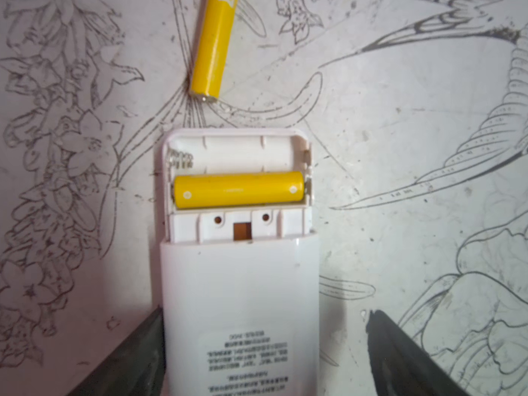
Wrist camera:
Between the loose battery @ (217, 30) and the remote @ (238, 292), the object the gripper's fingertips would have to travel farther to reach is the loose battery.
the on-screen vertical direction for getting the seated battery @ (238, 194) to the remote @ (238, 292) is down
